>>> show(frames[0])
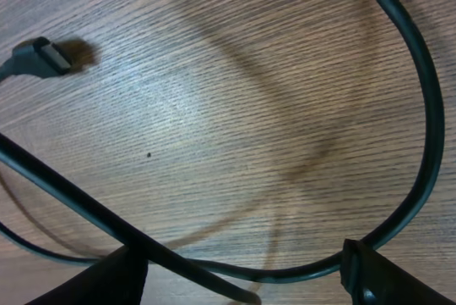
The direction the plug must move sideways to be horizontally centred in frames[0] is right.
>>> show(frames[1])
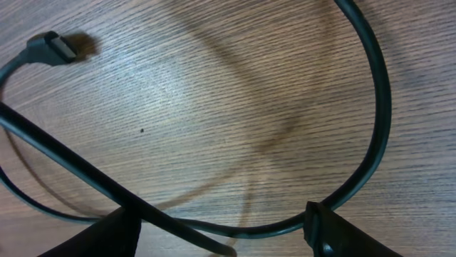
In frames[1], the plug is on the left.
